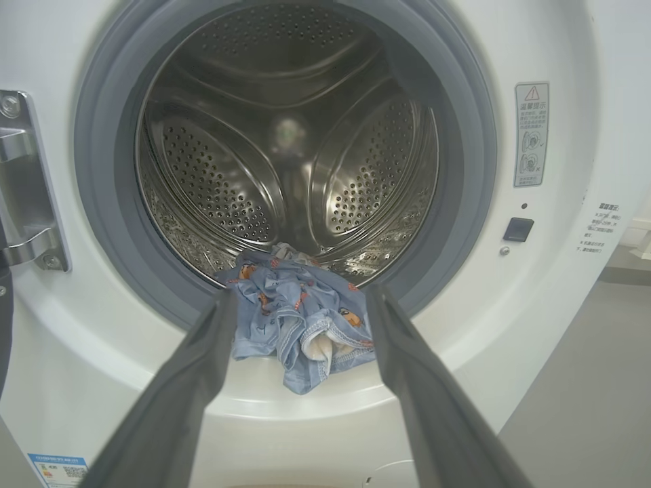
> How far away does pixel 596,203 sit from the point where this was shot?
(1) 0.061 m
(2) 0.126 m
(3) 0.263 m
(3)
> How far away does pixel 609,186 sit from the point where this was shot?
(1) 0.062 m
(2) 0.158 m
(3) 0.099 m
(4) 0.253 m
(4)
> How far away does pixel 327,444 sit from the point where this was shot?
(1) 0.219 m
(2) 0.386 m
(2)
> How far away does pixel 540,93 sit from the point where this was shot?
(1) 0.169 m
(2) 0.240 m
(2)
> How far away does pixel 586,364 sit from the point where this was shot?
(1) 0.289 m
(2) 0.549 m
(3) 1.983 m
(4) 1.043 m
(4)
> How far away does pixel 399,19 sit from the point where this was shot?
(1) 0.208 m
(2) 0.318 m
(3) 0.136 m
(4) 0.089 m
(1)
